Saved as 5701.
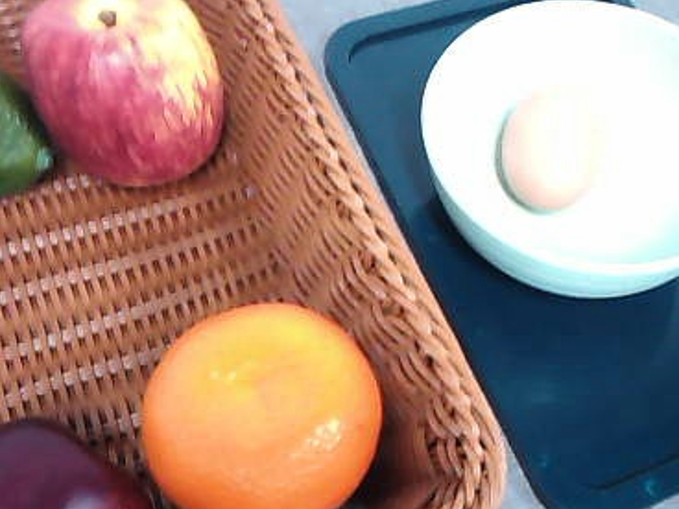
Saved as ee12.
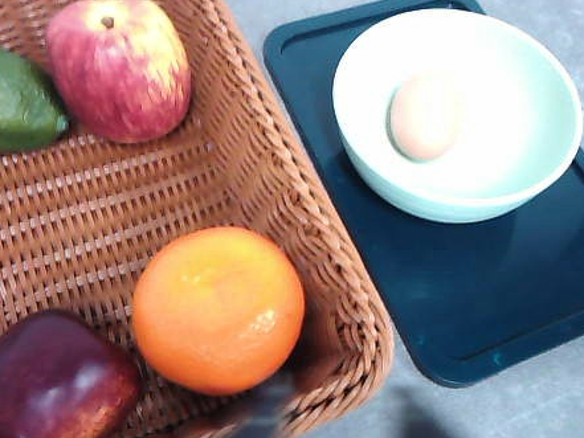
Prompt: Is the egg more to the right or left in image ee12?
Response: right

